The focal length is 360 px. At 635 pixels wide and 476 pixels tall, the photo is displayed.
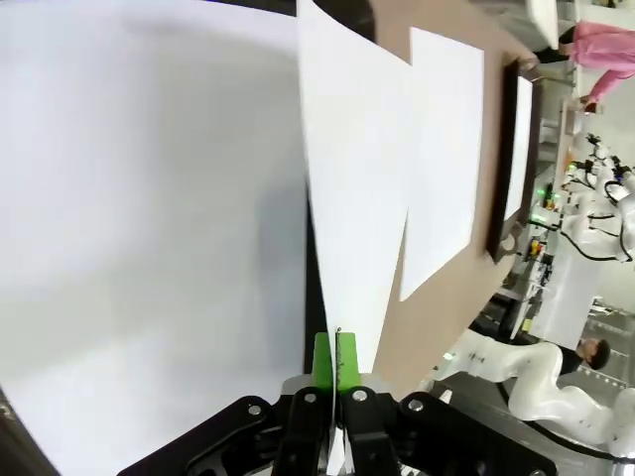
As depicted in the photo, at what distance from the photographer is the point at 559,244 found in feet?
6.930

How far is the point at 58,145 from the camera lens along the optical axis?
0.118m

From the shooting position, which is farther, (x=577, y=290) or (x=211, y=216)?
(x=577, y=290)

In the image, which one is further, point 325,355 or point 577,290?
point 577,290

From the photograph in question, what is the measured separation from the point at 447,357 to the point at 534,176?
531mm

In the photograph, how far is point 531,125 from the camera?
2.281ft

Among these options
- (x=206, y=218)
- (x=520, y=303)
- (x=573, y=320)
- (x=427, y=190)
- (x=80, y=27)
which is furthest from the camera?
(x=520, y=303)

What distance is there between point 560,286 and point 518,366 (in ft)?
5.437

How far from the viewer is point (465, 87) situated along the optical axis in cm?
39.6

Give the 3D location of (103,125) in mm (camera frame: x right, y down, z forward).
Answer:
(-92, -50, 131)

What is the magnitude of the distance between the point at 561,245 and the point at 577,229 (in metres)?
0.216

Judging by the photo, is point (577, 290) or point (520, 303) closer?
point (577, 290)

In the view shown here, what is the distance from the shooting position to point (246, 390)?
0.811ft

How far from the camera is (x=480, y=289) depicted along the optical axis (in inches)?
27.84

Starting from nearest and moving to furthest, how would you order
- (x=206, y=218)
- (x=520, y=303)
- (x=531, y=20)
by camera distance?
(x=206, y=218)
(x=531, y=20)
(x=520, y=303)

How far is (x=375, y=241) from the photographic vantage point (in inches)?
7.19

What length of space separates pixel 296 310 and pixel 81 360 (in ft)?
0.512

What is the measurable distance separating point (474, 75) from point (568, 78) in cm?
331.4

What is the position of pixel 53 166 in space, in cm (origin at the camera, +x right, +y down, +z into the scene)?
(-11.0, -3.1, 11.9)

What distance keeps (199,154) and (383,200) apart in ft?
0.316

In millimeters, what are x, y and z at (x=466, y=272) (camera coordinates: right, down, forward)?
(261, 53, 582)

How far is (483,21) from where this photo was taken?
1.304 ft

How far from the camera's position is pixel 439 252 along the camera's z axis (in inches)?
17.92
